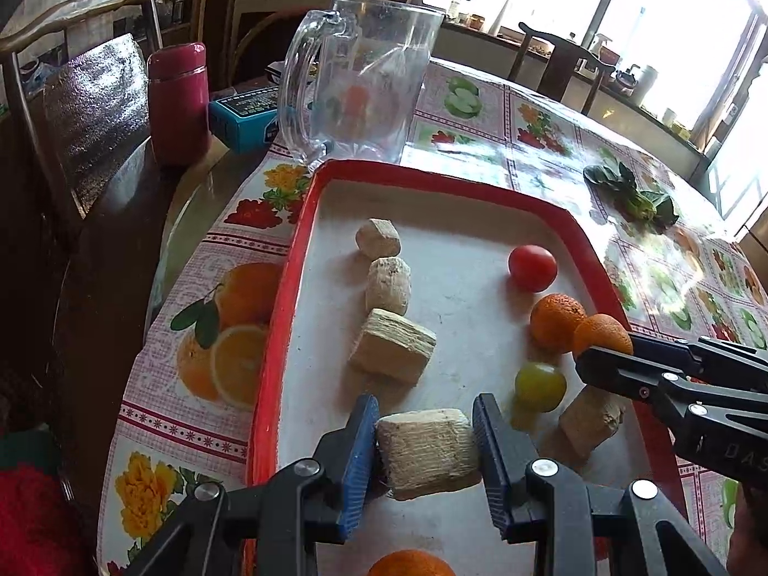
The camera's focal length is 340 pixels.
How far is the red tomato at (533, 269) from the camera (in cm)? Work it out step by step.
Physical size: about 3.2 cm
Opposite edges: (533, 244), (533, 293)
Size in pixels = 293 - 244 = 49 px
Distance = focal length * physical size / size in pixels = 340 * 3.2 / 49 = 22.2 cm
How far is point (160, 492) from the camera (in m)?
0.100
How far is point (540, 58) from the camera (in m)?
1.112
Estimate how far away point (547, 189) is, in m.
0.343
